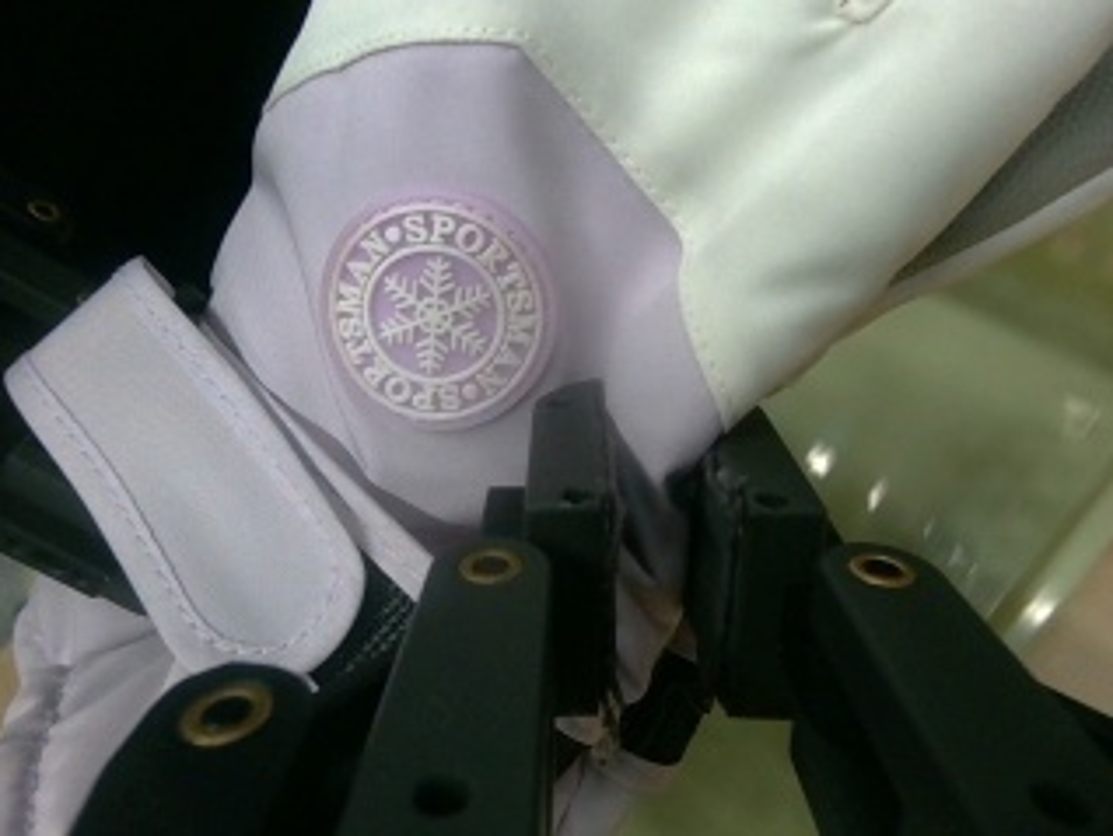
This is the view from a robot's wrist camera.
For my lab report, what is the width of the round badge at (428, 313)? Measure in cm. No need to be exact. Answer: ~3 centimetres
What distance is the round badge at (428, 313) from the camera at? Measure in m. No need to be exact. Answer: ~0.09 metres
